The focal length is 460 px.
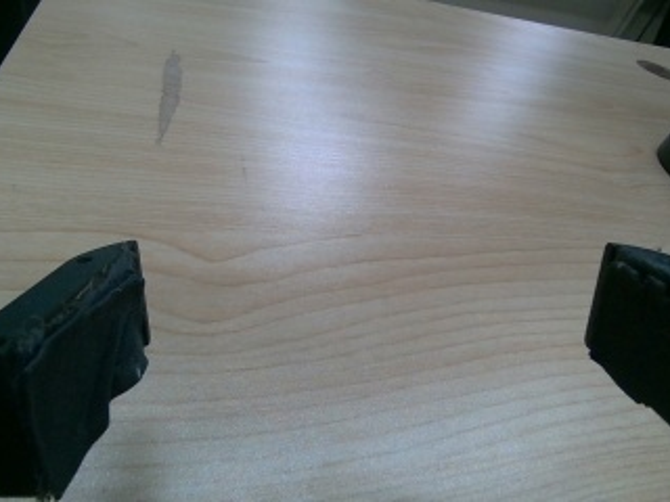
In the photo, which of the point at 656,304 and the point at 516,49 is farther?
the point at 516,49

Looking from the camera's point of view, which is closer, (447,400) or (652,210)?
(447,400)

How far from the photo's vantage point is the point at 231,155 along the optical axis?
0.196 meters

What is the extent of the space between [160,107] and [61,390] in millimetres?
175

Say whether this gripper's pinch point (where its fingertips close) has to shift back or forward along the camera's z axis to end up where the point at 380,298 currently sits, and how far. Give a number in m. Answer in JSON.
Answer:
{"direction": "forward", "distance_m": 0.047}

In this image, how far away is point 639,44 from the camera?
54.0 centimetres

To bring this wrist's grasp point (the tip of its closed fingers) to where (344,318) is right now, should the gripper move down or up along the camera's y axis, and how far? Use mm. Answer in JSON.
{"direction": "down", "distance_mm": 20}

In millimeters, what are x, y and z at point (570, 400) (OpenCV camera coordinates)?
(75, 48, 148)

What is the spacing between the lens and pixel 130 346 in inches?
3.15

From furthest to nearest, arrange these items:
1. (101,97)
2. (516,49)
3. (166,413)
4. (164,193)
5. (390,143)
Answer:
1. (516,49)
2. (390,143)
3. (101,97)
4. (164,193)
5. (166,413)

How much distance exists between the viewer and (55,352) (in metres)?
0.060

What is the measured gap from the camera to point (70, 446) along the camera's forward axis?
6.4 centimetres

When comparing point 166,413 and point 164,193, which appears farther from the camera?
point 164,193

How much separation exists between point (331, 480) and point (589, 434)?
0.084 meters

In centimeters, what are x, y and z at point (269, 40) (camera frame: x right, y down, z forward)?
(-4.3, -13.6, 29.1)

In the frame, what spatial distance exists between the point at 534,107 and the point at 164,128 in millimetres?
251

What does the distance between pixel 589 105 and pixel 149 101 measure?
0.317 m

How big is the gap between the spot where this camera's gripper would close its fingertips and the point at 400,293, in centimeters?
5.5

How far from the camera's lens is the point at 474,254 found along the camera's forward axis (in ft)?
0.619

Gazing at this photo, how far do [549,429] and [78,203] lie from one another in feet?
0.558

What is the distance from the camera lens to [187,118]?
0.681 feet

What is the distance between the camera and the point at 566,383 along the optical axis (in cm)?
15.2

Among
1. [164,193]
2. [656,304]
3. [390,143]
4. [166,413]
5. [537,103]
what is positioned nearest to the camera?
[656,304]

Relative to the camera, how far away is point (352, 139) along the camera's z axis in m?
0.230

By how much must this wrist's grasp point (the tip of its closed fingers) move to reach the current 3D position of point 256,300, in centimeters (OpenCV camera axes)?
(-3.1, 1.4, 3.3)

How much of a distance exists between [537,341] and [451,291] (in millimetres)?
34

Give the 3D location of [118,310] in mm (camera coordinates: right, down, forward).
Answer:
(-36, 10, 75)
